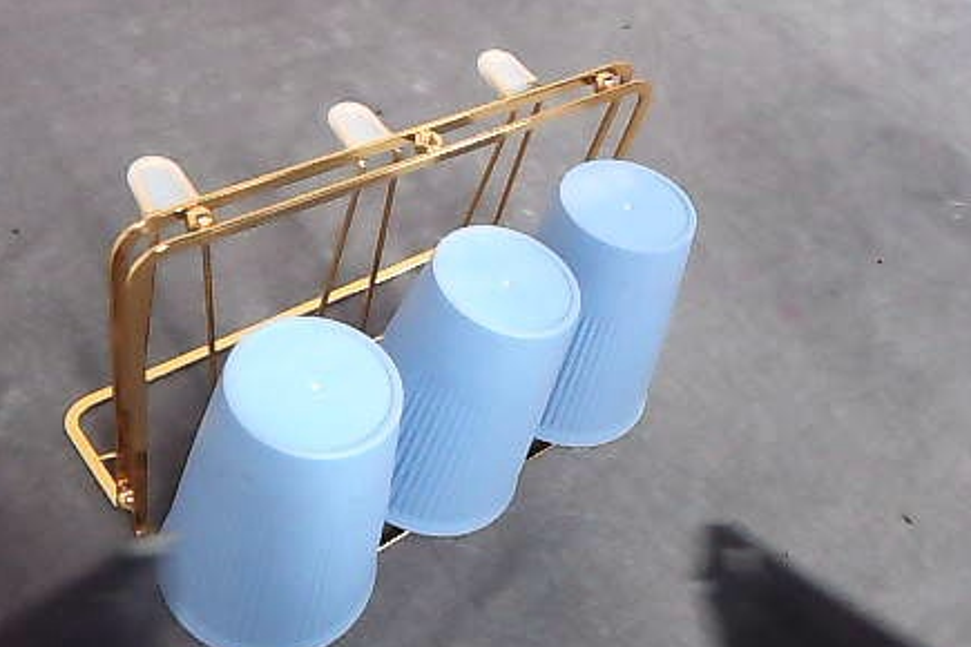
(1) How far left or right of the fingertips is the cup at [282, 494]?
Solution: 4.8 cm to the left.
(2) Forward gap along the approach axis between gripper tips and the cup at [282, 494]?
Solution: 16.4 cm.
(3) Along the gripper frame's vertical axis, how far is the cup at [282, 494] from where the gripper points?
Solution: 8.7 cm down.
